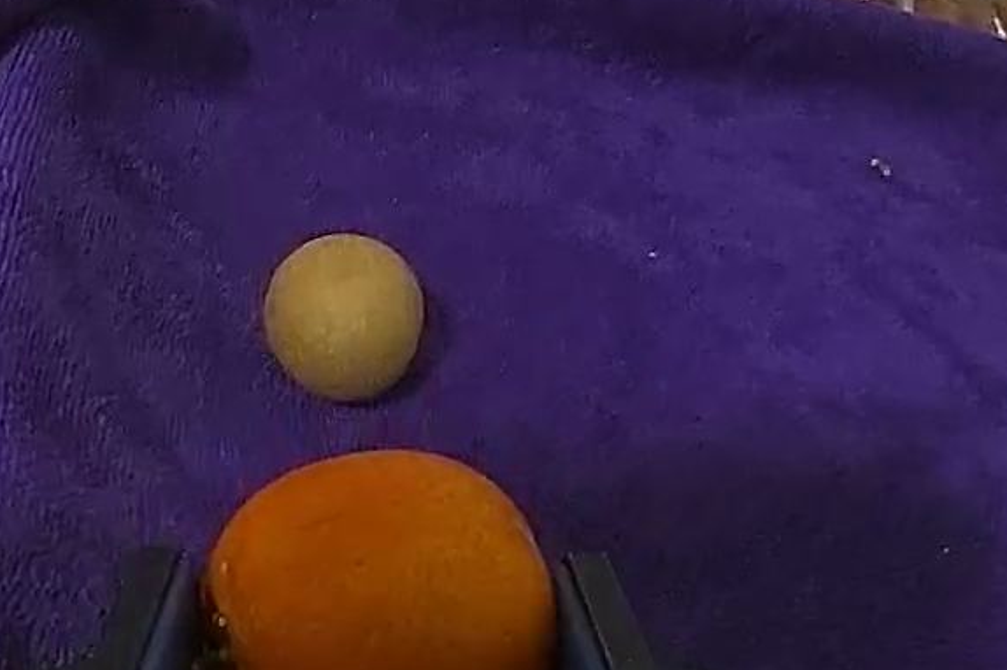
Input: To get the deep-orange fruit near (381, 630) over to the small tan round fruit near (341, 314), would it have to move closer to the camera or farther from the camera?
Output: Farther
Input: which way does the purple towel near (653, 179) need to move to get to the deep-orange fruit near (381, 630)? left or right?
Output: Left
Input: In image coordinates, is the small tan round fruit near (341, 314) located right or left of the purple towel near (653, 179)?
Output: Left
Input: Tell me whether the purple towel near (653, 179) has to head closer to the camera or farther from the camera to reach the deep-orange fruit near (381, 630).
Output: Closer
